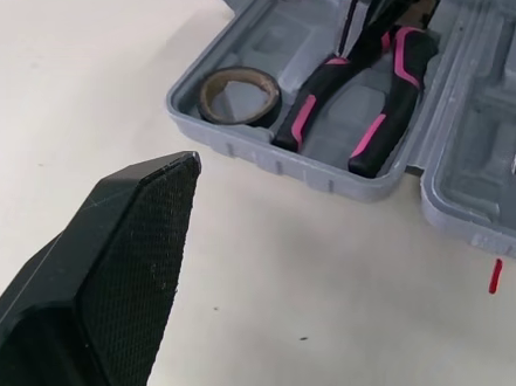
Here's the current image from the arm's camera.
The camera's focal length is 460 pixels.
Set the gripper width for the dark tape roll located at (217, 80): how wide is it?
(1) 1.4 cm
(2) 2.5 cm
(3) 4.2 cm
(3) 4.2 cm
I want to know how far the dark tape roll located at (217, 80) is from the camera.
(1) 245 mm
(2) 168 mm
(1) 245 mm
